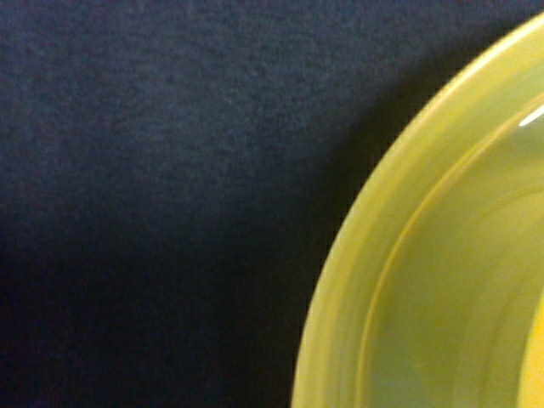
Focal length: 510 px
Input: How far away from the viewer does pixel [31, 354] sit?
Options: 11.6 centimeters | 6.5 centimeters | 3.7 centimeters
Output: 11.6 centimeters
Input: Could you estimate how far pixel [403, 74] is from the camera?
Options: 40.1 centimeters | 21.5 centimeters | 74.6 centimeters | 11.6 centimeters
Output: 11.6 centimeters
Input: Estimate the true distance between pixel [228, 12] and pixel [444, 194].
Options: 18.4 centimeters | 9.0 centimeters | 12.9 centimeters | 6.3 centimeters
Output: 6.3 centimeters
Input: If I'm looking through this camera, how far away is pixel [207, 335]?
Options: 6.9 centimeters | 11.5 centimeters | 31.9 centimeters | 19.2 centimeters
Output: 11.5 centimeters
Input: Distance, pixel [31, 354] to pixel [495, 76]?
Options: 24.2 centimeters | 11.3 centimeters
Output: 11.3 centimeters
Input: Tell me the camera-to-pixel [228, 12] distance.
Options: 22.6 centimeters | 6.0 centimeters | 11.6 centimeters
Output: 11.6 centimeters
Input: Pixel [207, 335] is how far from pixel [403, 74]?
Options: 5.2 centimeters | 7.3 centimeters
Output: 7.3 centimeters
